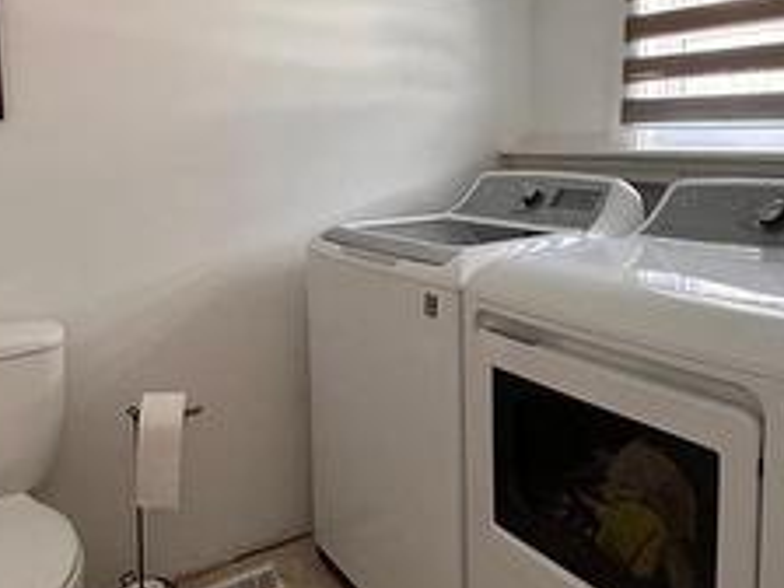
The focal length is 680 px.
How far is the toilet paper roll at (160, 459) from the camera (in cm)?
166.8
